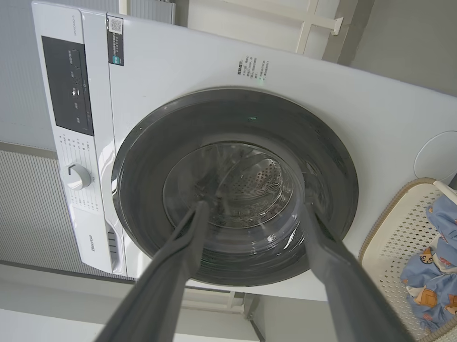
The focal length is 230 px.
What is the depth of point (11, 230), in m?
1.467
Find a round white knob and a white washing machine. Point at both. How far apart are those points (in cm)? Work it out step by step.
Round white knob: pixel (75, 174), depth ≈ 42.3 cm
White washing machine: pixel (164, 91), depth ≈ 37.0 cm
Gap in the image plane ≈ 22.5 cm
Depth gap = 42.3 − 37.0 = 5.3 cm
Straight-line distance = √(gap in the image plane² + depth gap²) = √(22.5² + 5.3²) = 23.1 cm
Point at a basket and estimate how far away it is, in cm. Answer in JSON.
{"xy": [401, 234], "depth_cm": 49.7}
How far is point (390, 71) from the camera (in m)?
0.749
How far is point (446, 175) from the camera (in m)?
0.455
